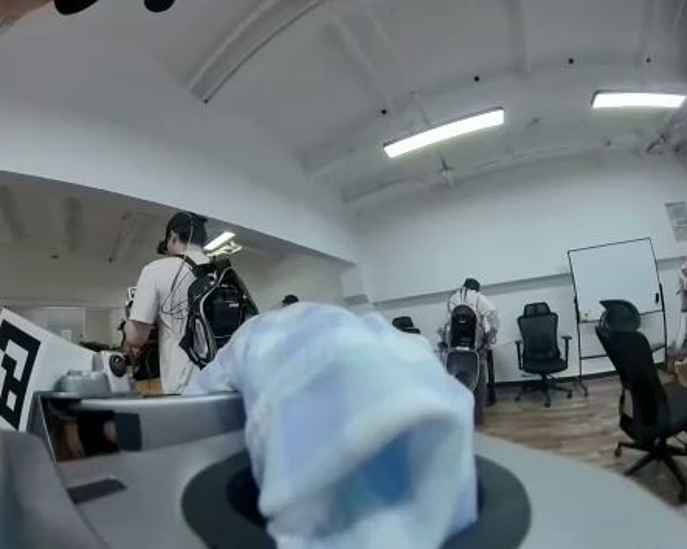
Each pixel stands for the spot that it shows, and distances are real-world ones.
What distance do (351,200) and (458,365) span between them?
9.010 feet

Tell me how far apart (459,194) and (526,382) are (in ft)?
8.913

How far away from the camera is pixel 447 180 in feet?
10.191

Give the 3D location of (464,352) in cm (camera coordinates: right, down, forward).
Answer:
(109.2, 69.1, 186.8)

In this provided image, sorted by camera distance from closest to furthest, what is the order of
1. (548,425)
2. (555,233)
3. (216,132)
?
1. (548,425)
2. (216,132)
3. (555,233)

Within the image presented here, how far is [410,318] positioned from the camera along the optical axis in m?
3.310

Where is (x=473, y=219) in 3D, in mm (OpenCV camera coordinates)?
(1772, -803, 2957)

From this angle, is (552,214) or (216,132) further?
(552,214)

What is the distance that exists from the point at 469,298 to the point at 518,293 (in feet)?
3.885

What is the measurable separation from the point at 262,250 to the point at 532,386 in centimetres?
487.8

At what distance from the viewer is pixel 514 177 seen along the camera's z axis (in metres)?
2.698

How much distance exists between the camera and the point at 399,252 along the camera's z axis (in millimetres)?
3493

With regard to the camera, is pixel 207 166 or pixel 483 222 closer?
pixel 207 166

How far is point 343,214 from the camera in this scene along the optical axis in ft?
11.753

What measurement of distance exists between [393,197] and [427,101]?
162.1 centimetres

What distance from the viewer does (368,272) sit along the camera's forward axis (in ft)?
12.199

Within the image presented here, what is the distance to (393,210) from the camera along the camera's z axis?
3.621 metres

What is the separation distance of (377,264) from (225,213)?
2.348m

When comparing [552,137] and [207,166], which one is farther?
[552,137]

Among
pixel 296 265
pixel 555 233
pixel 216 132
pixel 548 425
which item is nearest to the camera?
pixel 548 425

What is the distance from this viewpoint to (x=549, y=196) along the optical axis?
2.413 metres

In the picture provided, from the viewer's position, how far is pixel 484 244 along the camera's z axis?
284.4 centimetres

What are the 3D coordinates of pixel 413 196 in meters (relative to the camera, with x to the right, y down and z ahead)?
(1.047, -1.222, 3.474)
